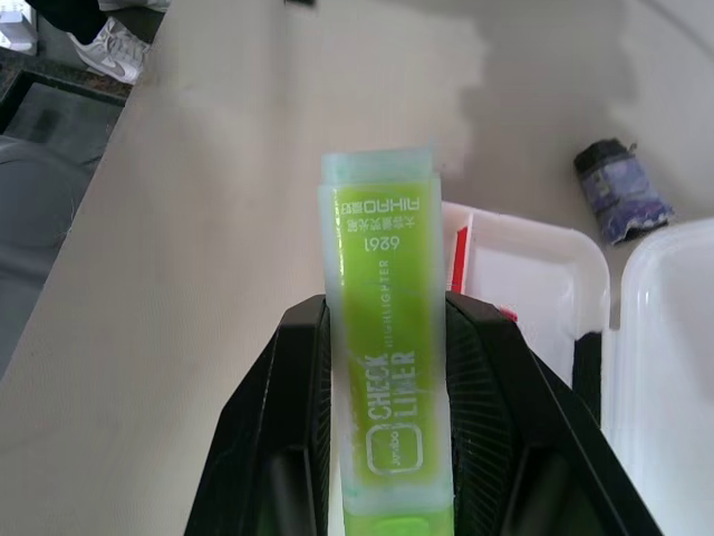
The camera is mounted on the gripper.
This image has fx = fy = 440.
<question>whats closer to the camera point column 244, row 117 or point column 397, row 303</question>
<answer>Point column 397, row 303</answer>
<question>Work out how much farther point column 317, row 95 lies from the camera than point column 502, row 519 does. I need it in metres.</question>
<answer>0.108 m</answer>
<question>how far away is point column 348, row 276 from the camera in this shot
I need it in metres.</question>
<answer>0.088 m</answer>
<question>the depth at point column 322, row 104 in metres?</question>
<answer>0.170 m</answer>
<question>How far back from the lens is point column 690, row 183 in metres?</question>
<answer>0.176 m</answer>
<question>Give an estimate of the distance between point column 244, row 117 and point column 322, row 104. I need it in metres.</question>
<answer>0.030 m</answer>
